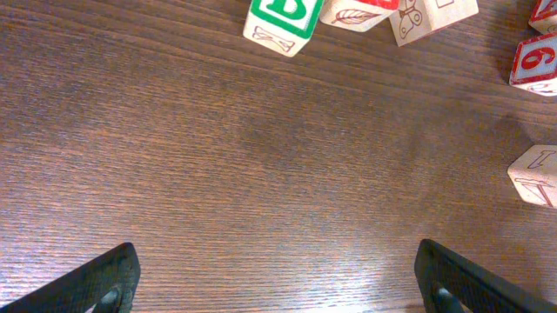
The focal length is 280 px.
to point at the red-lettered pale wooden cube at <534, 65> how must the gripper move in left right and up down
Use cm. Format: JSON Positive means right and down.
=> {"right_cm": 16, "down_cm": -5}
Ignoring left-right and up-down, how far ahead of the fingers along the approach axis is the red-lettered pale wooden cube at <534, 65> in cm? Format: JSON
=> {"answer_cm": 11}
